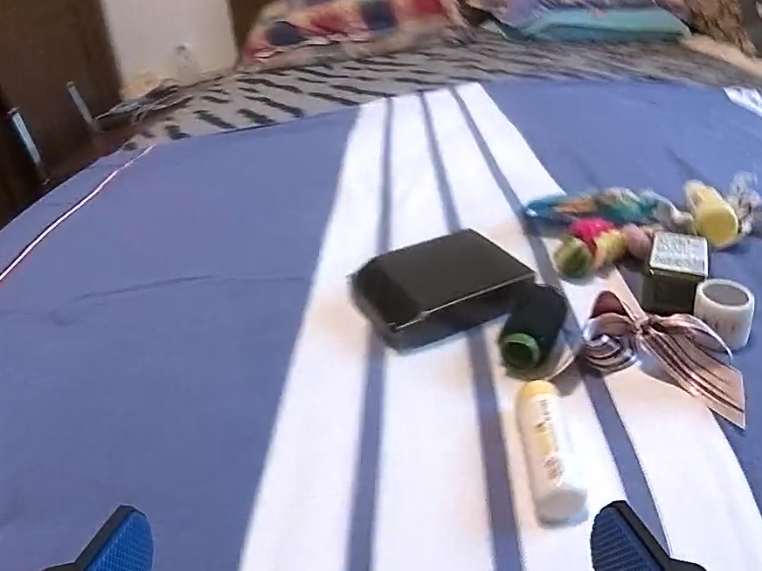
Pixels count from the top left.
[request] farther from camera: the yellow-capped bottle or the tape roll?
[reply] The yellow-capped bottle is deeper.
[request] How wide is the black box where the fingers would close on it?
[reply] Close to 9.5 centimetres.
[request] How far does the camera sit from the dark spool?
[reply] 24.9 centimetres, roughly.
[request] How far apart, point to point, are the tape roll near [725, 311] and the striped ribbon near [664, 341]?
[reply] About 4.4 centimetres.
[request] As seen in the photo, which lies farther from the camera: the blue striped bedspread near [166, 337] or the green tin?
[reply] The blue striped bedspread lies farther out.
[request] Which is the more distant of the striped ribbon and the white tube?
[reply] My answer is the striped ribbon.
